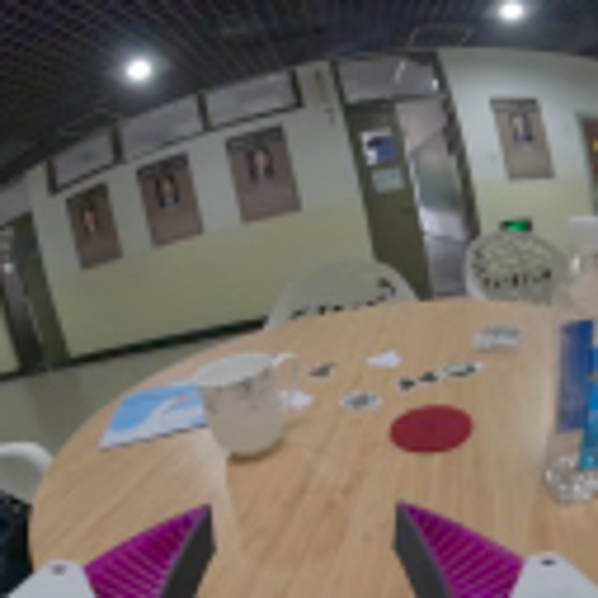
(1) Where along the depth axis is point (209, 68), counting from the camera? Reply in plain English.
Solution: Point (209, 68) sits 2.98 metres from the camera.
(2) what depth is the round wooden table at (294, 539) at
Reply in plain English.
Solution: The distance between the lens and the round wooden table at (294, 539) is 0.29 metres.
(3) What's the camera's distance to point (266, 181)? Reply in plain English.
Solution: The image puts point (266, 181) at a depth of 3.71 metres.
